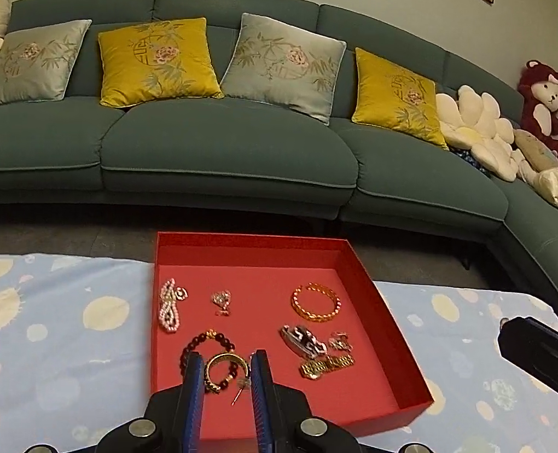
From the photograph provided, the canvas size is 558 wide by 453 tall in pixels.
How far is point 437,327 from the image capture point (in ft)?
1.343

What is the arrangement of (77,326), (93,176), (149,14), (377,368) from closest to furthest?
(77,326) < (377,368) < (93,176) < (149,14)

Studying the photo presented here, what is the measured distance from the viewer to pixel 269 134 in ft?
3.106

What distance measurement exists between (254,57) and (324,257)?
988 millimetres

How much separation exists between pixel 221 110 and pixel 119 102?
347 millimetres

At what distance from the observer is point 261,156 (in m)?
0.884

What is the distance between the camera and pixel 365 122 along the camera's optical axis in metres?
1.252

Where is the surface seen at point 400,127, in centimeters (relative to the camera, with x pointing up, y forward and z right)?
(39.8, 124.5, 48.2)

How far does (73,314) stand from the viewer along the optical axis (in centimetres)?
29.8

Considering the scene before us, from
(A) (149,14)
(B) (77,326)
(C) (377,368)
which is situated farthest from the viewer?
(A) (149,14)

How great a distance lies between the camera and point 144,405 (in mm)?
241

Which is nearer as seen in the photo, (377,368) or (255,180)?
(377,368)

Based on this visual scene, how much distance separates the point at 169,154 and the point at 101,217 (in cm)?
46.1

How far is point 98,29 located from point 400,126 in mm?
1253

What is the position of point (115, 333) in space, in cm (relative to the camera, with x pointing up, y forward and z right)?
(-10.3, 29.5, -16.1)

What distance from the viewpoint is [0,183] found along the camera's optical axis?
71.9cm

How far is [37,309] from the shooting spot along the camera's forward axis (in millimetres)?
287

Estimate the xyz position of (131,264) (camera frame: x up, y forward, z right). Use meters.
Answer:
(-0.043, 0.382, -0.178)

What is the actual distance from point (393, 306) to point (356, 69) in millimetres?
1216

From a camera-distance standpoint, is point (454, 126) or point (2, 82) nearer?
point (2, 82)

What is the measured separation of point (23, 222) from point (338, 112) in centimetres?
127.2

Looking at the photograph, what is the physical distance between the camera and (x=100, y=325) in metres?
0.297

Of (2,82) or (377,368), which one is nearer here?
(377,368)
